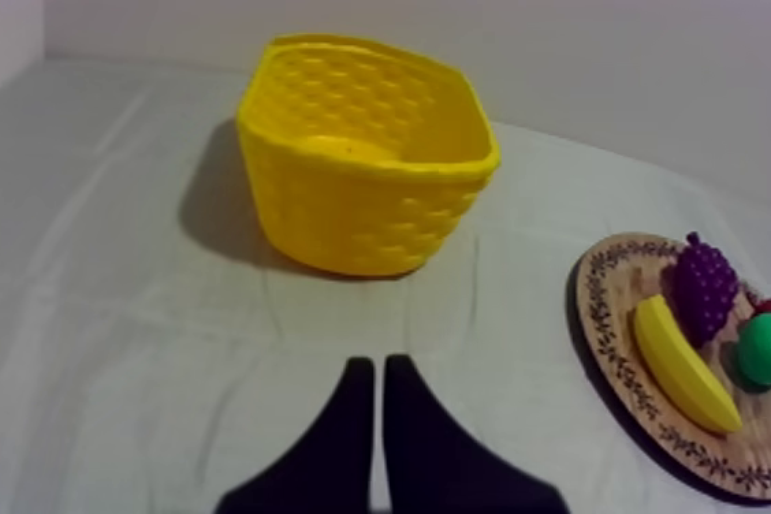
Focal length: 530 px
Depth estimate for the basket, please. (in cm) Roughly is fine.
approximately 34 centimeters
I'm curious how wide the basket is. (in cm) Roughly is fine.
approximately 17 centimeters
